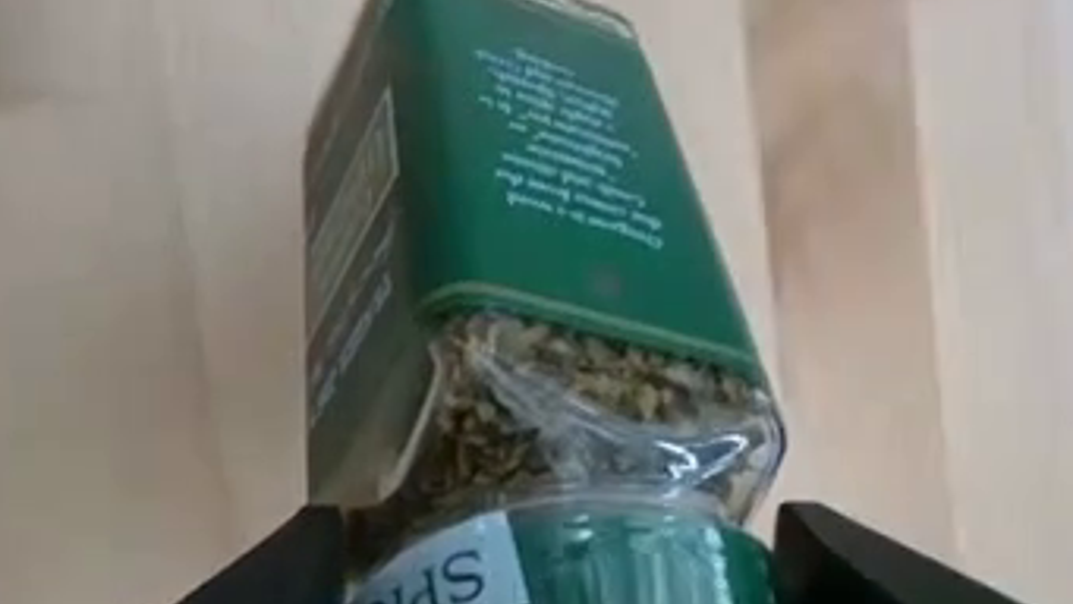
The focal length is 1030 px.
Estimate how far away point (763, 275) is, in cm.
25.9
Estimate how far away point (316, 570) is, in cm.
8.9
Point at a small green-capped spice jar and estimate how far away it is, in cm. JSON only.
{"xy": [542, 410], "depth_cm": 9.4}
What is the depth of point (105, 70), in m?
0.216
